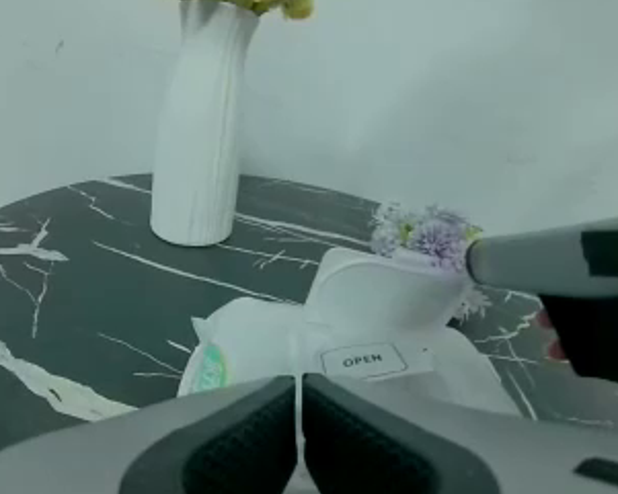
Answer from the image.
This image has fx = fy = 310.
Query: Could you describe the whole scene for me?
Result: A white pack with a raised lid and a label reading "OPEN" sits on a dark, marble-patterned table, with black gripper fingers in the foreground. A tall white vase with yellowish flowers stands behind it, and some pale purple flowers lie near the lid. Another pale, tube-like object with black parts reaches in from the right, and the wall behind is plain and pale.
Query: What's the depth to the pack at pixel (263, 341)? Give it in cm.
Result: 15.5 cm.
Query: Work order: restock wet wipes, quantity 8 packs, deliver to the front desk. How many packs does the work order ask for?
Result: 8 packs
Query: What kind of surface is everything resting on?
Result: The things are on a dark tabletop with white, marble-like veins.
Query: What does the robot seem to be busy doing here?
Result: Opening or closing a pack's lid
